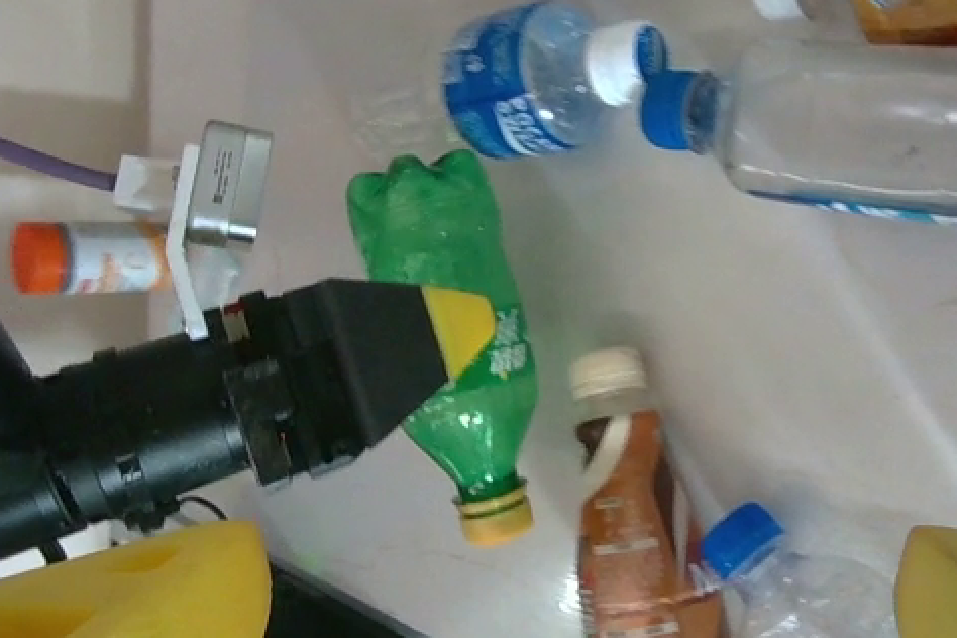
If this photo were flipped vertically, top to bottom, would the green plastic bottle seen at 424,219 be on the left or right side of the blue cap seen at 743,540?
Left
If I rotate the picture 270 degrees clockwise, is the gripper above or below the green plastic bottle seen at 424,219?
Above
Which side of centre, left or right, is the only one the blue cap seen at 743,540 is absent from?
Left
